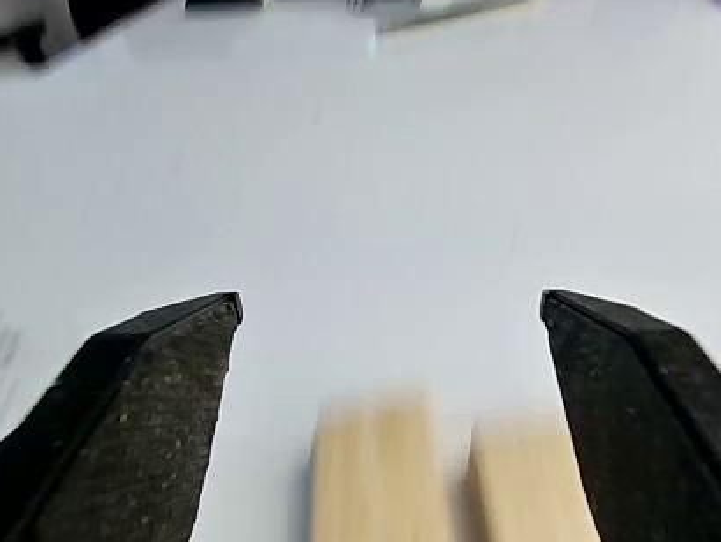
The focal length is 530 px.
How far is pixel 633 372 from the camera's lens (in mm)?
66

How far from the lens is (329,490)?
16.0 cm

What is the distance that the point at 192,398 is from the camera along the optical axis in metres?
0.082

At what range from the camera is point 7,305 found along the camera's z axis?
0.271 metres

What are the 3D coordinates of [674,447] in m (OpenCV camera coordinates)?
(0.035, 0.019, 0.058)

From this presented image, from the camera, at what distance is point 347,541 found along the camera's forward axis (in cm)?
14.7

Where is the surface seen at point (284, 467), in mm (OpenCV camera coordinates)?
(-26, 67, 181)

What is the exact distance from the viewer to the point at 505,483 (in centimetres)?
15.1

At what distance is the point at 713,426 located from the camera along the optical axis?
0.183 feet

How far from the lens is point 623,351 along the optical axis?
0.069m

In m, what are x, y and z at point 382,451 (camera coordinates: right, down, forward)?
(0.007, 0.056, 0.166)

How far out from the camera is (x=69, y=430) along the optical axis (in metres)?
0.058
